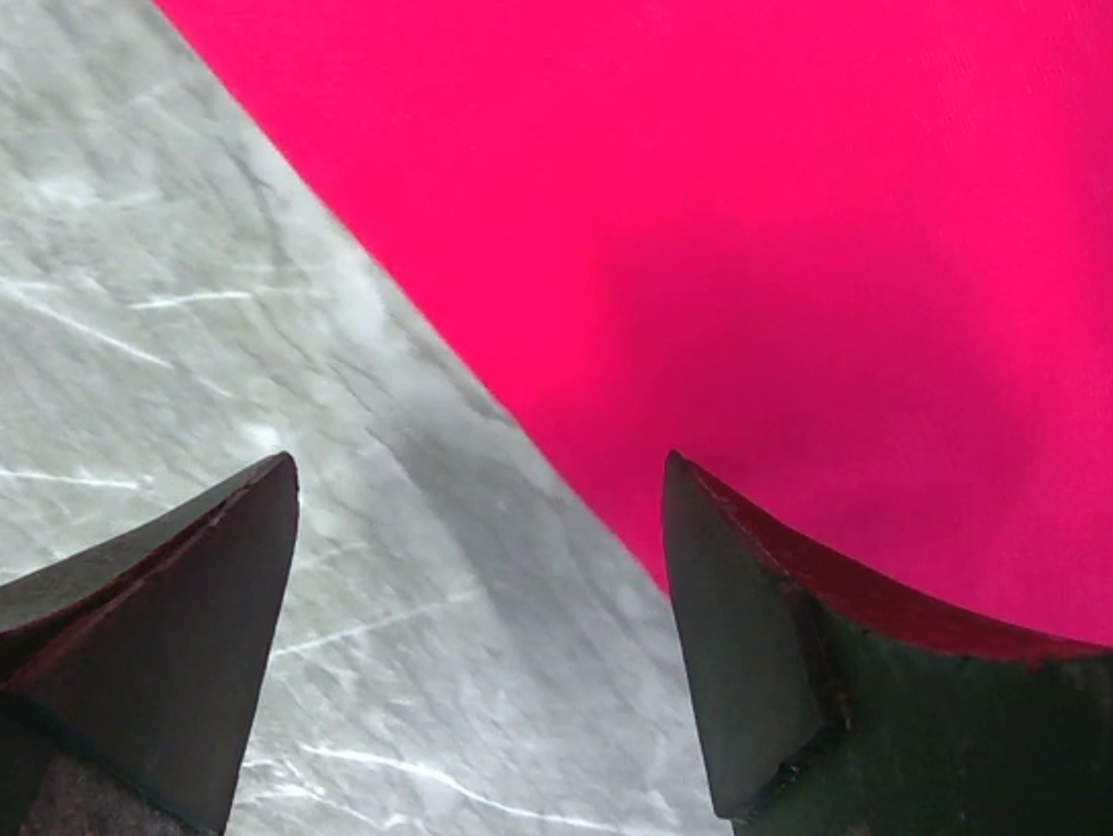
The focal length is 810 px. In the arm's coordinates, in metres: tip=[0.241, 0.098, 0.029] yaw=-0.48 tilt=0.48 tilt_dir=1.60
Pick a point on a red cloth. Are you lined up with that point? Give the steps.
Red cloth: pixel (753, 180)
Going straight down, the gripper lands at: (502, 424)
Offset right in the image ≈ 0.043 m
Offset up in the image ≈ 0.053 m
Image right, in the arm's axes = (cos(yaw), sin(yaw)) = (cos(-0.48), sin(-0.48)) = (0.887, -0.462)
Image up, in the arm's axes = (-sin(yaw), cos(yaw)) = (0.462, 0.887)
Move = offset right · image right + offset up · image up = 0.043 · (0.887, -0.462) + 0.053 · (0.462, 0.887) = (0.063, 0.027) m
Goal = tip + move = (0.241, 0.098) + (0.063, 0.027) = (0.304, 0.125) m
Distance to move = √(0.063² + 0.027²) = 0.069 m
Lined up (within 0.02 m)? 0.069 ≥ 0.02, so no
